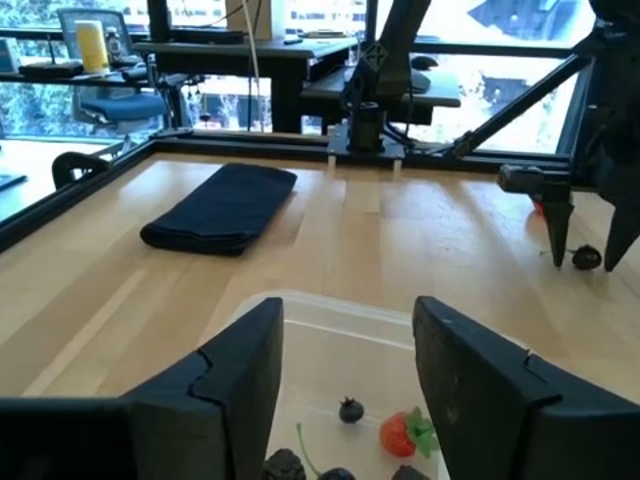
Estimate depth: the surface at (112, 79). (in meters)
Estimated at 1.693m.
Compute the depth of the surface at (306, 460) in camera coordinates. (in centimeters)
Estimated at 24.5cm.
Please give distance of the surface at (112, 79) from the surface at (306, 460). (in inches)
Best guess: 72.0in.
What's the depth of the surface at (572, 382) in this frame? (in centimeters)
That's 6.4cm.
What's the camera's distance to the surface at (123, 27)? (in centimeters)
Roughly 232.7cm.
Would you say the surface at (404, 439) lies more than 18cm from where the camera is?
yes
